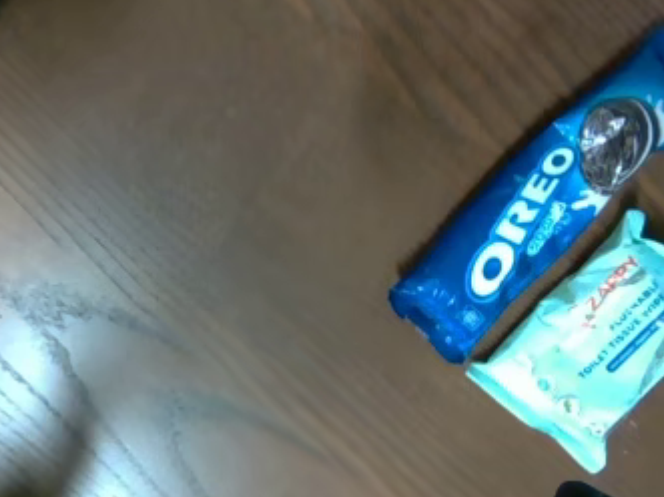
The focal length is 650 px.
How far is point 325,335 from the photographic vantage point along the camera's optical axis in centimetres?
37.1

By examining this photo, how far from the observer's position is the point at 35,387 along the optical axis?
1.144 ft

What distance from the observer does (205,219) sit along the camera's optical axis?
35.5 cm

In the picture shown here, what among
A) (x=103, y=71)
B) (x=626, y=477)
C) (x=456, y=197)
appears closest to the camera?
(x=103, y=71)

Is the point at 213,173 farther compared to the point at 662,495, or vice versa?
the point at 662,495

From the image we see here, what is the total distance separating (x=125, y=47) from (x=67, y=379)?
7.38 inches

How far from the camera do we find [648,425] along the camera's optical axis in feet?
1.322

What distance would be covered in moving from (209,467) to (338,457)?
0.075 m

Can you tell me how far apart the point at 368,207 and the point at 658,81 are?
0.154 m

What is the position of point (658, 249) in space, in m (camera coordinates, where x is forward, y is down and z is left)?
(0.357, 0.001, -0.162)

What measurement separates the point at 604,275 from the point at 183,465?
9.87 inches

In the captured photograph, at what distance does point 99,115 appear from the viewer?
342 mm

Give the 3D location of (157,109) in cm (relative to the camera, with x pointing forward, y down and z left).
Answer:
(34.6, -7.5, 9.5)

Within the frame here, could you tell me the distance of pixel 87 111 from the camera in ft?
1.117

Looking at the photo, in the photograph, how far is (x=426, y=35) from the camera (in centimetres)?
36.4

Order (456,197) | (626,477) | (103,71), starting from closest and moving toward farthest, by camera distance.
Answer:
1. (103,71)
2. (456,197)
3. (626,477)

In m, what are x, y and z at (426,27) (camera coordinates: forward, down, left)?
(0.364, -0.117, -0.048)

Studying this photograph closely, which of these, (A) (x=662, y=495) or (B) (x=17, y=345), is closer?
(B) (x=17, y=345)

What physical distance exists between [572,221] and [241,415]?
206mm

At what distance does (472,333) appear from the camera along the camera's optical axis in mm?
362

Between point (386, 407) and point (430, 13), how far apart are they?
21.7 cm

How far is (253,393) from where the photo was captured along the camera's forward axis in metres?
0.368

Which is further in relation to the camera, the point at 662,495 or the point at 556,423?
the point at 662,495
